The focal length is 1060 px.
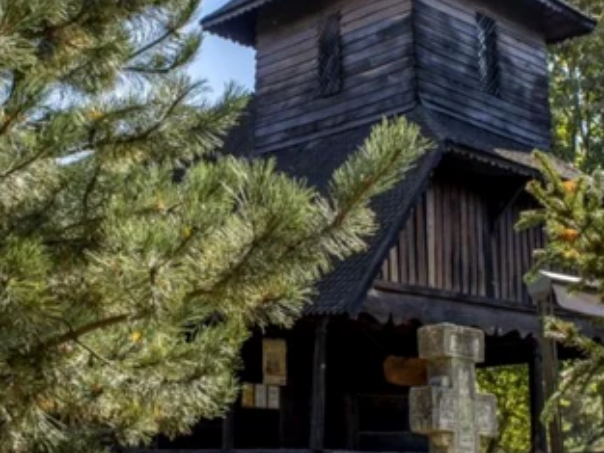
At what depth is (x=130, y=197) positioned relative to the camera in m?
5.36

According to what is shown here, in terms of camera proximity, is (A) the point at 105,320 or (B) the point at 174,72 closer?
(A) the point at 105,320

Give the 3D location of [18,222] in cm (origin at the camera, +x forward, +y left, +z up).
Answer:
(525, 142, 2)

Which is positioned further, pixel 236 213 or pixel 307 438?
pixel 307 438

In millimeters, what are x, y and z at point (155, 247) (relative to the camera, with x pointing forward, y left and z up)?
(4575, 638, -91)

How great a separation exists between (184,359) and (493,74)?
38.8ft

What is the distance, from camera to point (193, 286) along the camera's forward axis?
490 cm

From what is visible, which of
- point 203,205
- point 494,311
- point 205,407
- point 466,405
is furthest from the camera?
point 494,311

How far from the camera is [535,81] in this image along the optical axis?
1701 centimetres

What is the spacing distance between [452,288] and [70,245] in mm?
9512

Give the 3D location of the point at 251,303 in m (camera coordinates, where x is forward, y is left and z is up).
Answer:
(5.18, 0.25, -0.38)

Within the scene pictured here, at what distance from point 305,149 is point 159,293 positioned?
1115cm

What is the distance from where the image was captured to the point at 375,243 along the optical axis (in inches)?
491

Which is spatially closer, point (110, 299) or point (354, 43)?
point (110, 299)

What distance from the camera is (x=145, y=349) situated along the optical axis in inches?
210

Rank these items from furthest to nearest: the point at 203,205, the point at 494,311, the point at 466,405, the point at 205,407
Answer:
the point at 494,311
the point at 466,405
the point at 205,407
the point at 203,205

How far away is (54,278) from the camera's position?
17.0 feet

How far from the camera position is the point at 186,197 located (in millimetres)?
5009

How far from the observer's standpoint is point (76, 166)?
549 centimetres

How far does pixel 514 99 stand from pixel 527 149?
31.8 inches

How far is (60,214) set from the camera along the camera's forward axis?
5368mm

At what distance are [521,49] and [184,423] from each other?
41.0ft

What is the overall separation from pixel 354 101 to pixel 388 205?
9.95 ft
